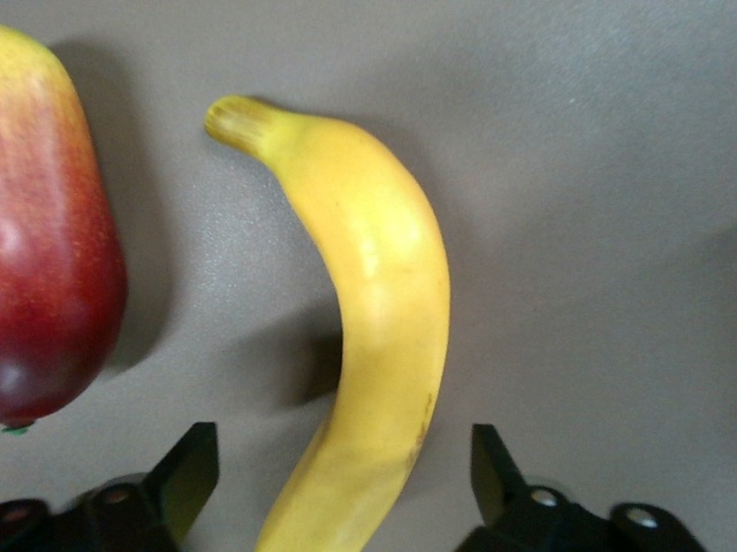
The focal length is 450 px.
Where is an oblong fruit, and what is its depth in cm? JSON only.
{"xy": [52, 230], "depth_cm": 12.6}
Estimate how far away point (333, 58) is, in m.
0.153
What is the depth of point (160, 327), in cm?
17.5
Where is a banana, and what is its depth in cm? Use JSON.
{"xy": [380, 299], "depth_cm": 13.3}
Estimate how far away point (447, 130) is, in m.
0.157
